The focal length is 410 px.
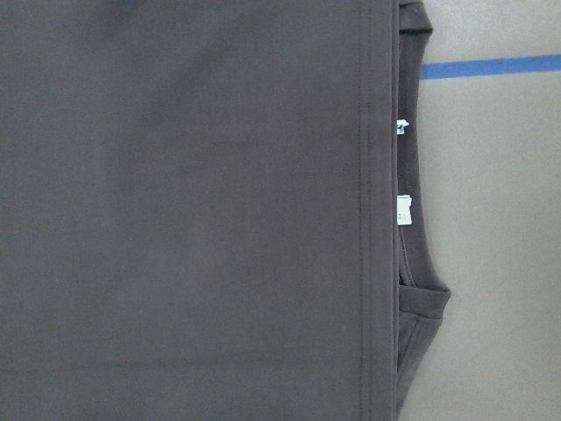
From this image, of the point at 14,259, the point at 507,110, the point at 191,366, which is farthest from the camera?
the point at 14,259

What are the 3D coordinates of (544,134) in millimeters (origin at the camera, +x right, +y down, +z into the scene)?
(165, -47, 253)

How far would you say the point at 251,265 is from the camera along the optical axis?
0.277 meters

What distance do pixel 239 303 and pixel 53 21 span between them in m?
0.248

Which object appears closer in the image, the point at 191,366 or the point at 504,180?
the point at 504,180

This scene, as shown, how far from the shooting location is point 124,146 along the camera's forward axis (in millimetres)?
291

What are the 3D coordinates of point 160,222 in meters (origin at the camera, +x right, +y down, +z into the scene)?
(-0.085, 0.009, 0.287)

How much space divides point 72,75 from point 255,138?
0.145 m

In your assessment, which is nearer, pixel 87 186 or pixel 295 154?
pixel 295 154

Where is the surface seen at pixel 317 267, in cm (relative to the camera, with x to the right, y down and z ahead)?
(2.4, 3.9, 27.0)

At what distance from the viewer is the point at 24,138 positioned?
302 millimetres

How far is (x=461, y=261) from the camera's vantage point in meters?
0.261

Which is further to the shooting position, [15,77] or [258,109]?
[15,77]

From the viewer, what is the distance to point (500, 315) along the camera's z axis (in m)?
0.258

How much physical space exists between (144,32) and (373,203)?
202mm

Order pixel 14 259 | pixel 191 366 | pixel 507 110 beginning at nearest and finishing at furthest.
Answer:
pixel 507 110 < pixel 191 366 < pixel 14 259

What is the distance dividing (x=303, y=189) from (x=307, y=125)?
0.140 ft

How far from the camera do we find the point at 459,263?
26.1 cm

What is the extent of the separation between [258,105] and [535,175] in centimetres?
18.4

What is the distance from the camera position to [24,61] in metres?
0.301

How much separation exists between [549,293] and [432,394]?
98 millimetres

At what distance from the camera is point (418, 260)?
0.860 feet

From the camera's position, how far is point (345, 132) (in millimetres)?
265
